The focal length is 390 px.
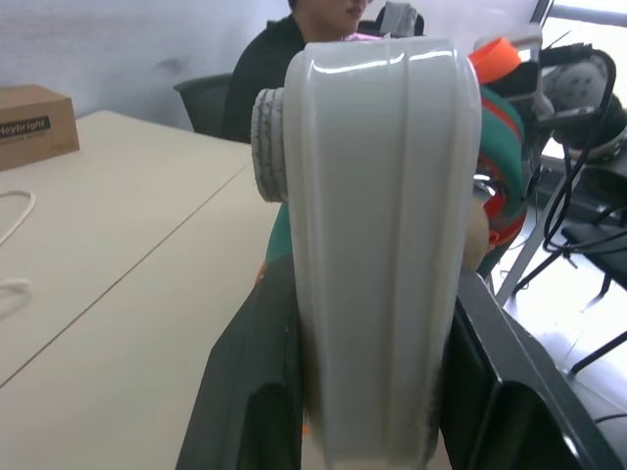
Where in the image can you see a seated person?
(295,50)

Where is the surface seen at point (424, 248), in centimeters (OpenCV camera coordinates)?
(1.7, 0.2, 5.8)

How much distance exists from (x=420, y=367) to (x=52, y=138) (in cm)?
70.6

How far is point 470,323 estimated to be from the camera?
6.0 cm

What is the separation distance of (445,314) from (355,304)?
0.01m

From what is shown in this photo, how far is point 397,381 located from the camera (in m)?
0.06

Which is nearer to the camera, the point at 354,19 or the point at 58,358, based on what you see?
the point at 58,358

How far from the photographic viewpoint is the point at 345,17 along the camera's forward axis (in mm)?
863

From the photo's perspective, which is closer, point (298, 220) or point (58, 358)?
point (298, 220)

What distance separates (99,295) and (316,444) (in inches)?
14.06

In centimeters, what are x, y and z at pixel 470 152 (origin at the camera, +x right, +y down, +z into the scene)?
(2.3, -1.2, 5.6)

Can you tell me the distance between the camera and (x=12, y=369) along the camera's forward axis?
0.954 ft

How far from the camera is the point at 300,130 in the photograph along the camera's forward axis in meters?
0.06

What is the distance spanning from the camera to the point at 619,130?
340mm

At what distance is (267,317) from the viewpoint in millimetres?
64

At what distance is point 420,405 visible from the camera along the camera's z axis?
0.07 m

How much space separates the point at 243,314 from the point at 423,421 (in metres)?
0.04

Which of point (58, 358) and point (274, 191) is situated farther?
point (58, 358)
